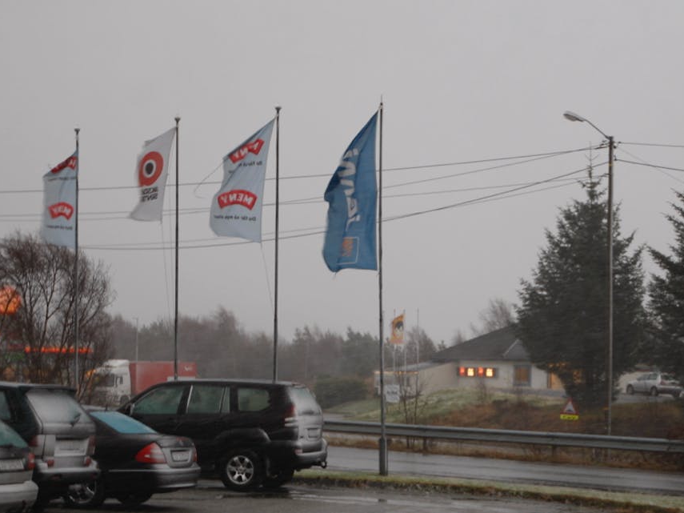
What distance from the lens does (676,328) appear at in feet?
141

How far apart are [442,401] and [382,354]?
3793cm

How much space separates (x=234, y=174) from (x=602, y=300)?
31.0 metres

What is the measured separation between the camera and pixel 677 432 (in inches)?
1188

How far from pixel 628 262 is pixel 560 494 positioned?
36035mm

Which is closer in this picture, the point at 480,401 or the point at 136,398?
the point at 136,398

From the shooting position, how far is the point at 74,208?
28.4 m

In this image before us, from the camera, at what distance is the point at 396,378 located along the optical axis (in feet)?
186

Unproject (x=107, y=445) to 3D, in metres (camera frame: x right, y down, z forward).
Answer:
(-3.45, 2.78, 14.79)

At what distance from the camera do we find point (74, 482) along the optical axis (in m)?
13.5

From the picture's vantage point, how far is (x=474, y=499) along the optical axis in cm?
1692

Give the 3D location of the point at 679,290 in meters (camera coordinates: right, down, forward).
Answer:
(14.30, 1.42, 43.00)

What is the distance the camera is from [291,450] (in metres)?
17.1

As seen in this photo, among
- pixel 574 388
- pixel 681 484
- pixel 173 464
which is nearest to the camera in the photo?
pixel 173 464

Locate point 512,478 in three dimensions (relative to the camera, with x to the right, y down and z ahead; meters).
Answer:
(3.72, 4.84, 22.10)

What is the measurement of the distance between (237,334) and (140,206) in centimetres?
3791

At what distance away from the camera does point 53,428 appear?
13358 mm

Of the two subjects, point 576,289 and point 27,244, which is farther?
point 576,289

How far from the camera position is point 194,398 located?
17693mm

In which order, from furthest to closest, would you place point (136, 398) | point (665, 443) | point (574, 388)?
point (574, 388), point (665, 443), point (136, 398)

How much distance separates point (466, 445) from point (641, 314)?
17646 mm

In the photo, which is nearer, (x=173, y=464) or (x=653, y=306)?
(x=173, y=464)

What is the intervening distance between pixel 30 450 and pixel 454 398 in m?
48.6
